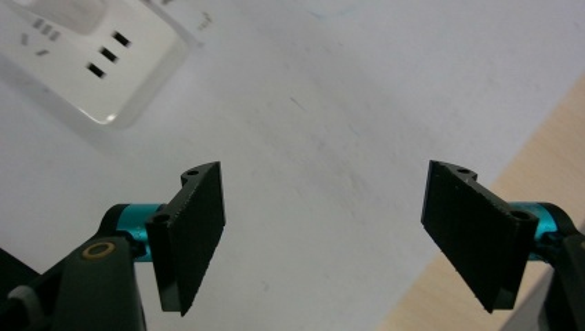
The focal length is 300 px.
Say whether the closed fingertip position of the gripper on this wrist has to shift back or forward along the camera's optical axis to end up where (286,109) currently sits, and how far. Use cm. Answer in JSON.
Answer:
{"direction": "forward", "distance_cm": 13.7}

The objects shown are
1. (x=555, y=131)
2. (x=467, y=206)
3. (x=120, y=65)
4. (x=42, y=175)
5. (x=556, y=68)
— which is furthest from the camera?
(x=555, y=131)

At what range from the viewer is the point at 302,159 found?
253 millimetres

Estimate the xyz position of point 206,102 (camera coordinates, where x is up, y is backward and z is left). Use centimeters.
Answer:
(5.1, -24.4, 7.0)

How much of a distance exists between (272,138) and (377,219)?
0.379ft

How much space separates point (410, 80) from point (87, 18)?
0.820ft

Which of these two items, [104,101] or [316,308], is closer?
[104,101]

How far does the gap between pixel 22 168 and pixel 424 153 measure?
1.076ft

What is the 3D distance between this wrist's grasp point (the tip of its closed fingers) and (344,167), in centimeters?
14.9

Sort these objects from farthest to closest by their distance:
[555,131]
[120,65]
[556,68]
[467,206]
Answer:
[555,131]
[556,68]
[120,65]
[467,206]

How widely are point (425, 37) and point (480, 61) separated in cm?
5.5

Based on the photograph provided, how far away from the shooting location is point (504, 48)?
263 mm

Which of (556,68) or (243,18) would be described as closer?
(243,18)

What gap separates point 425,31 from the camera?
10.07 inches

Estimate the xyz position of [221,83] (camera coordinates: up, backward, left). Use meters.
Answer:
(0.067, -0.244, 0.057)

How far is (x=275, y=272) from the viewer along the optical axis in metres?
0.26

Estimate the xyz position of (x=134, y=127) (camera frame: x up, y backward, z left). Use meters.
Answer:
(0.030, -0.240, 0.127)

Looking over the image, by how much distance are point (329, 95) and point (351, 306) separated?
18.6 centimetres

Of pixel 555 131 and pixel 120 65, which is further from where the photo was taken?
pixel 555 131

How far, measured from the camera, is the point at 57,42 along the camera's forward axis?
8.04 inches

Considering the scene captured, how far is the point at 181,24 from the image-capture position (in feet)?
0.78

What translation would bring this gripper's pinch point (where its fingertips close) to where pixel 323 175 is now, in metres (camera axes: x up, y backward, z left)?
(-0.003, -0.143, -0.018)

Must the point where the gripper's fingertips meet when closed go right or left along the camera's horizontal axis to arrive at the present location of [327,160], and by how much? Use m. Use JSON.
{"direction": "right", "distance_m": 0.021}

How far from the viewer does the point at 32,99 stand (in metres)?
0.23

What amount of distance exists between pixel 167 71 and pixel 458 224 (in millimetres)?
224

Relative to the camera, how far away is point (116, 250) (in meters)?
0.06

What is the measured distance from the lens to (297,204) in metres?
0.26
